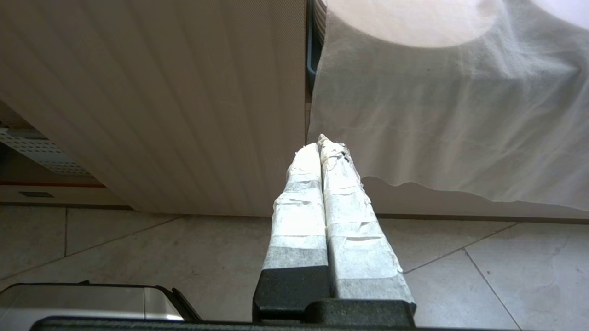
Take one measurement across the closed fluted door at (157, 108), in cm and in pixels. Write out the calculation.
Actual size ≈ 40.2 cm
Opposite edges: (12, 108), (304, 108)
Size in the image = 304 − 12 = 292 px
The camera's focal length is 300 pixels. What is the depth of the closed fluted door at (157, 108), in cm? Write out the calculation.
Distance from the camera = focal length × actual size / size in the image = 300 × 40.2 / 292 = 41.3 cm
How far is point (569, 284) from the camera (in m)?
0.659
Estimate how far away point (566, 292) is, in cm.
65.0
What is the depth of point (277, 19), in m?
0.279
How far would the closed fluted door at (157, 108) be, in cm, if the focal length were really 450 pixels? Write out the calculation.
Distance from the camera = focal length × actual size / size in the image = 450 × 40.2 / 292 = 62.0 cm
